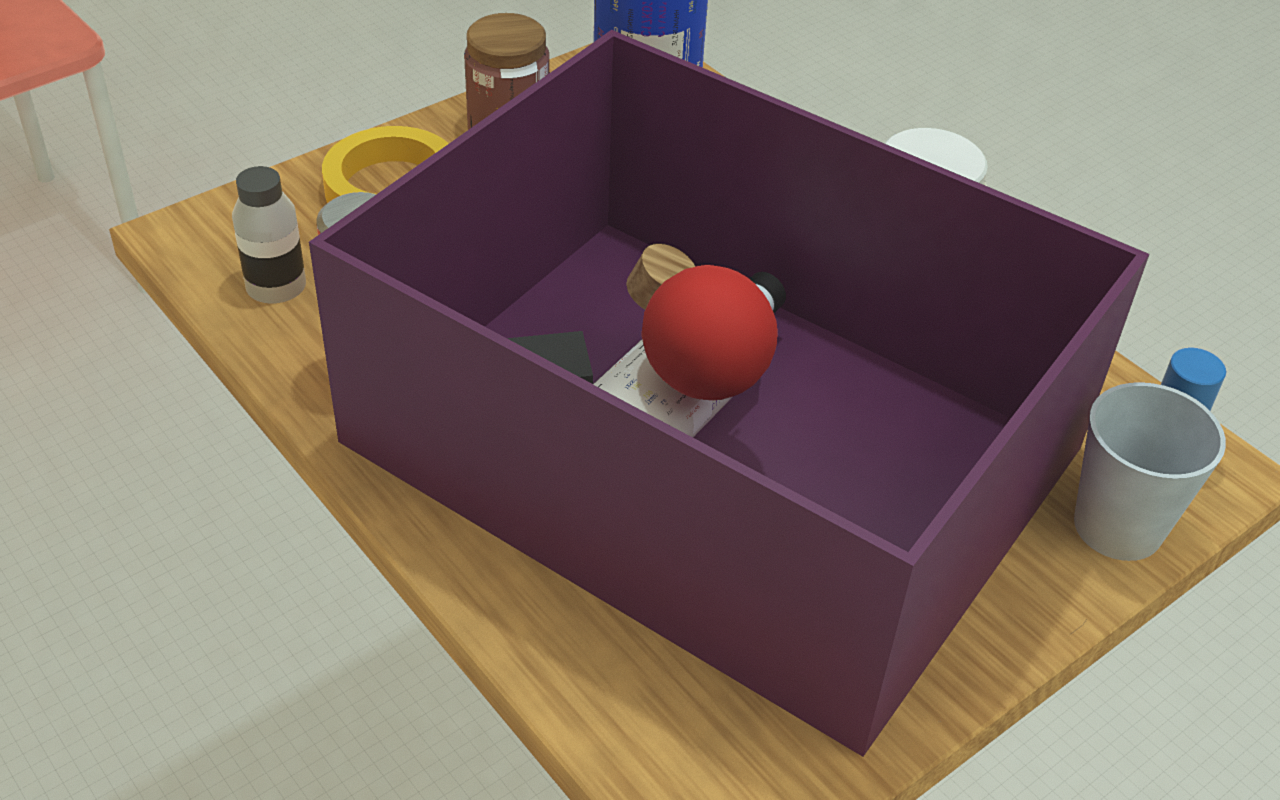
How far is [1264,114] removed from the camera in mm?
3004

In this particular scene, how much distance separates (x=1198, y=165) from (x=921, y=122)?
0.525 meters

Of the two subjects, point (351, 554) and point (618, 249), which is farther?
point (351, 554)

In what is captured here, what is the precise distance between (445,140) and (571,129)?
0.218 m

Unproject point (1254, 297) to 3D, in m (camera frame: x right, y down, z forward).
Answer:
(1.055, -0.176, 2.602)

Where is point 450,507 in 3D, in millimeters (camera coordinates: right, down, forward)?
(-121, 69, 967)

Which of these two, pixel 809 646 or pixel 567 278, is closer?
pixel 809 646

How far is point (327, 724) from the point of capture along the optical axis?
193.0 cm

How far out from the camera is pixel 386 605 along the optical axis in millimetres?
2067

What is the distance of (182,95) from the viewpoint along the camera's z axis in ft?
9.537

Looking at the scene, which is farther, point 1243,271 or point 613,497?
point 1243,271

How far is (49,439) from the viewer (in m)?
2.260

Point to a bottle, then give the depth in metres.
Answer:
(267, 237), 1.059 metres

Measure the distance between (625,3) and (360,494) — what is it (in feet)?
1.399

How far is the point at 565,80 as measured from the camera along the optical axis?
40.62 inches

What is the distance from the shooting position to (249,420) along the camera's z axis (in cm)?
230.4

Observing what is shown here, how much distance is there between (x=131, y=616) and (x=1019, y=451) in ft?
4.988

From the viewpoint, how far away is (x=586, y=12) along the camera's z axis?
3179 millimetres
